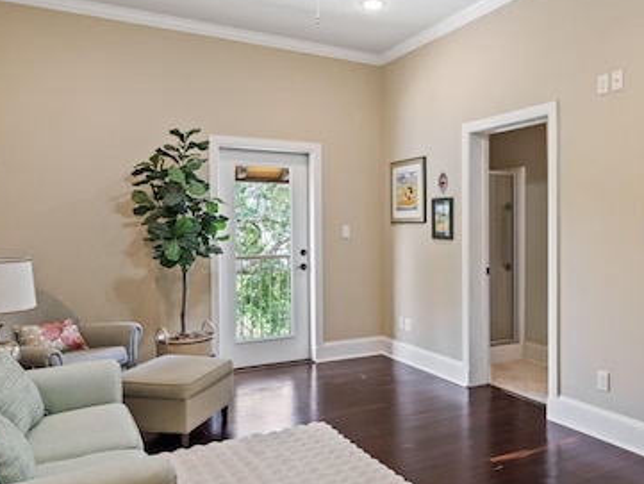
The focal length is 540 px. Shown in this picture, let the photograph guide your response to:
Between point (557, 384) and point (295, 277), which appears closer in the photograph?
point (557, 384)

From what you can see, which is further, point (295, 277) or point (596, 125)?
point (295, 277)

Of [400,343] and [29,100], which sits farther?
[400,343]

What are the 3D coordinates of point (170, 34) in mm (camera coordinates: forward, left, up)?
(4618, 1270, 1768)

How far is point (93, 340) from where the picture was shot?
404 centimetres

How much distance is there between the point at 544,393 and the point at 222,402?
2429mm

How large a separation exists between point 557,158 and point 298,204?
2.58 metres

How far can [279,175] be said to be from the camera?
204 inches

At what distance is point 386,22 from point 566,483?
3668 millimetres

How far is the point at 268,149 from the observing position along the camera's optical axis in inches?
198

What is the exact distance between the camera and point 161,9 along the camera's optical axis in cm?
441

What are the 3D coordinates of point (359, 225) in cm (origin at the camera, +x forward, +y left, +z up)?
(542, -40, 17)

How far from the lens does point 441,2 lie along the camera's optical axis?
13.2 ft

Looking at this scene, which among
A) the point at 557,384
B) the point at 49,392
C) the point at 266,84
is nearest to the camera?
the point at 49,392

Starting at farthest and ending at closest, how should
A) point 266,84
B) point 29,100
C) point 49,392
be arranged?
point 266,84 > point 29,100 > point 49,392

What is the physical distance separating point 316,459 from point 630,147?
2.51 m

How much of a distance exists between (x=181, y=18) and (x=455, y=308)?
133 inches

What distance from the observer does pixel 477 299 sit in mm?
4349

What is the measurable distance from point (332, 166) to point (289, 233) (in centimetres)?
77

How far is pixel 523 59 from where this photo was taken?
3.65 metres

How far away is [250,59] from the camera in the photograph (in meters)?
4.91

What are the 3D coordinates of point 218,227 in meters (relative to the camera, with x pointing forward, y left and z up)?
(4.40, 0.81, 0.12)

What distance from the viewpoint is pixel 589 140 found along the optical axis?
3184 millimetres
